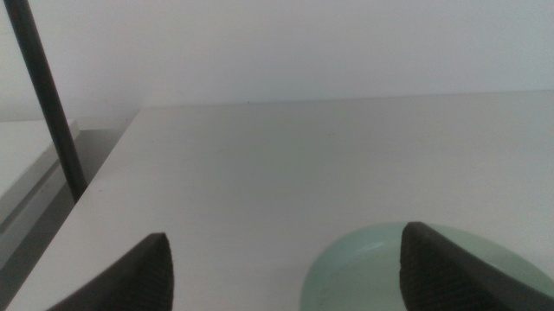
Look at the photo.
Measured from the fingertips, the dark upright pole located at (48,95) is 351 mm away.
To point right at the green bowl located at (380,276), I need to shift 78 mm right and 128 mm down.
